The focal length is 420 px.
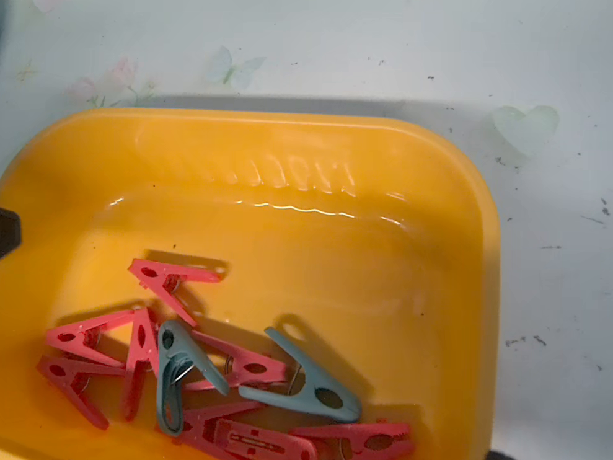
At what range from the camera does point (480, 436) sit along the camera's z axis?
0.143 metres

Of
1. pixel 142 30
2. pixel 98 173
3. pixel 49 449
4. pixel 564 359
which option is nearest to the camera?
pixel 49 449

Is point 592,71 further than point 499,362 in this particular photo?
Yes

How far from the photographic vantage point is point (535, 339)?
0.212 meters

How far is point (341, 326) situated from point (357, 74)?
0.537 feet

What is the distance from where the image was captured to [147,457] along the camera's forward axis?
194 mm

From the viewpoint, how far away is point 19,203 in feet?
0.724

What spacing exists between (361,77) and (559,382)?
0.201m

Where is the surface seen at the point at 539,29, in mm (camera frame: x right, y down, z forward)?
(147, -119, 285)

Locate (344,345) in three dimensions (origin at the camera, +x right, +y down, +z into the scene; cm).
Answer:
(1.9, 5.6, 22.0)

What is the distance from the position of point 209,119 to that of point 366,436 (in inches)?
6.36

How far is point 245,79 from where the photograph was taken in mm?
308

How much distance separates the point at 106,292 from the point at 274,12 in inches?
9.21

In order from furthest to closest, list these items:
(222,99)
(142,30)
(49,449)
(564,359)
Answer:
1. (142,30)
2. (222,99)
3. (564,359)
4. (49,449)

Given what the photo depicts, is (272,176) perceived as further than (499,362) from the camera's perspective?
Yes

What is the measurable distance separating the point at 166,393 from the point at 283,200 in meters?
0.120

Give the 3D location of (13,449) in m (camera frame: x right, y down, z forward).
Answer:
(-0.127, 0.088, 0.167)

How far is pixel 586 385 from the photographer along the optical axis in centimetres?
20.2

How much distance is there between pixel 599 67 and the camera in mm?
267

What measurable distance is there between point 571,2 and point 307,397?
28.4cm

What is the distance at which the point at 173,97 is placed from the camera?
1.028 ft

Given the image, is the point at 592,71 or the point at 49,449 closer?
the point at 49,449

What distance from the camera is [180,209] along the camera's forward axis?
26.5 centimetres
